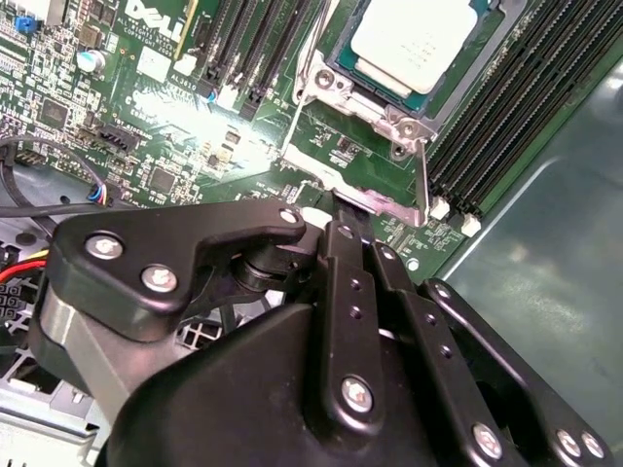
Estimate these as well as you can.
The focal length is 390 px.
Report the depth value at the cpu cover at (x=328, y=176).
0.166 m
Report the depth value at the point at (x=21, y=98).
0.183 m
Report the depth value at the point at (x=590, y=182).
0.163 m
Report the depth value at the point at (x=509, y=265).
0.184 m
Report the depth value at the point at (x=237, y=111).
0.170 m
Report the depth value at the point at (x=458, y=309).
0.113 m
